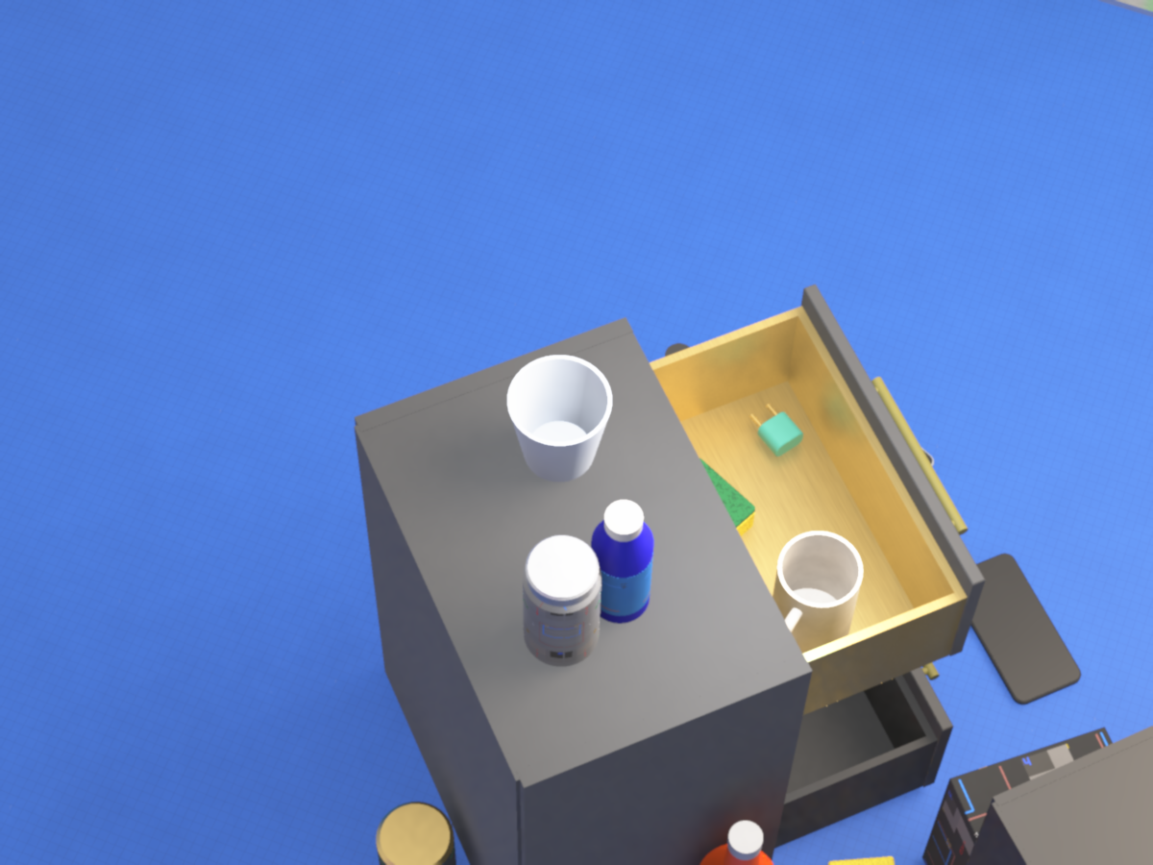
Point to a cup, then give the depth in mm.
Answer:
(559, 415), 2254 mm

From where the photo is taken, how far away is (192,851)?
102.45 inches

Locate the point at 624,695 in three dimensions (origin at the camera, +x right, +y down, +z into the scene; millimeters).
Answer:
(39, 213, 2138)

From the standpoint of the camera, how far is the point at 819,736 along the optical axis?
8.690 feet

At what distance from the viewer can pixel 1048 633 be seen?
8.924 feet

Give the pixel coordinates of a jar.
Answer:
[561,601]

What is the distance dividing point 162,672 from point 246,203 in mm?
582

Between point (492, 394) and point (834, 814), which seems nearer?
point (492, 394)

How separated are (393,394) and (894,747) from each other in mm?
665

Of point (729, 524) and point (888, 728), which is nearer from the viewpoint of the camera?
point (729, 524)

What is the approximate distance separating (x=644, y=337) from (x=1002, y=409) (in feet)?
1.30

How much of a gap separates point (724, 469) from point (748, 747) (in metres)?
0.30

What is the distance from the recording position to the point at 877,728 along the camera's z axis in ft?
8.71

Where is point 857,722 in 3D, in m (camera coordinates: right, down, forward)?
(0.283, 0.292, 2.657)

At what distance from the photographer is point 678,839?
236.3 cm

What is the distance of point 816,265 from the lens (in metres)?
2.95

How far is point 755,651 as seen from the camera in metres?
2.16

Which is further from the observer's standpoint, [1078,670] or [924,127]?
[924,127]

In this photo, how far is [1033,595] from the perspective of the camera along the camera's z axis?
8.994ft
